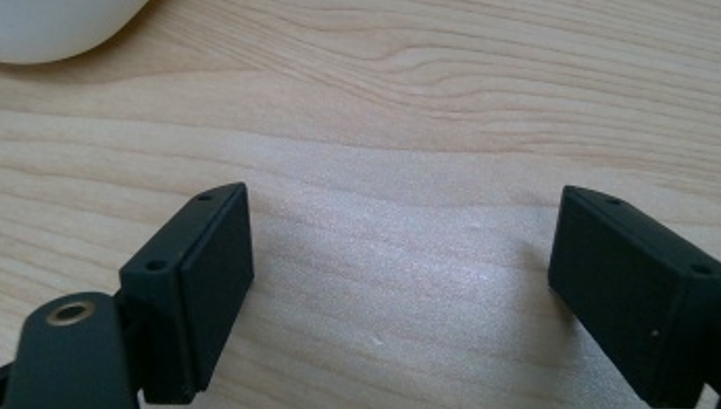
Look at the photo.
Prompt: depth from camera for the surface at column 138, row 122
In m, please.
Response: around 0.125 metres

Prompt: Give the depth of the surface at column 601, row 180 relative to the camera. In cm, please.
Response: around 11.7 centimetres

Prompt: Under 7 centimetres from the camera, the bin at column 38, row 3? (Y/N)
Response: N

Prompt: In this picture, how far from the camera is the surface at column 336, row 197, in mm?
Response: around 114 millimetres

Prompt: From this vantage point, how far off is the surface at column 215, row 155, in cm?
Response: around 12.0 centimetres

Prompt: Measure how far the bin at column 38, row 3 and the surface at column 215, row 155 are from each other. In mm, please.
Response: around 55 millimetres

